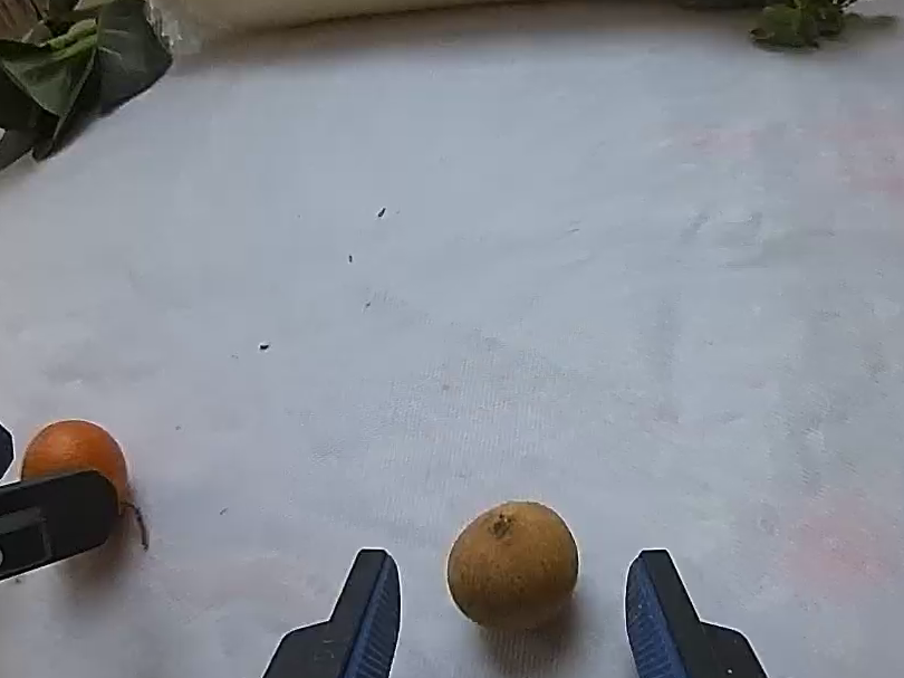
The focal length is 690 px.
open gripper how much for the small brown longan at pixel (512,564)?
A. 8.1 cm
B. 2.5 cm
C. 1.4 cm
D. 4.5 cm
B
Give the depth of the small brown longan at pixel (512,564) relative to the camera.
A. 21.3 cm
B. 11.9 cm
B
